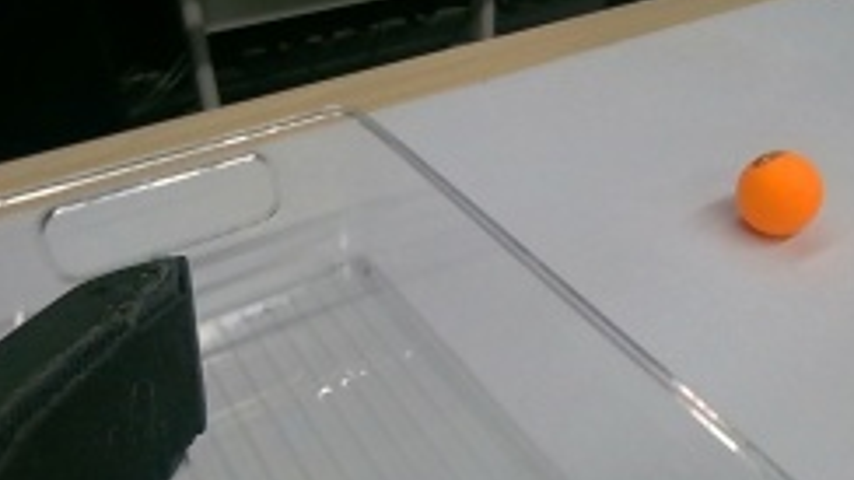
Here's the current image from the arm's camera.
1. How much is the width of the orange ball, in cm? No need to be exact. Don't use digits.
four centimetres
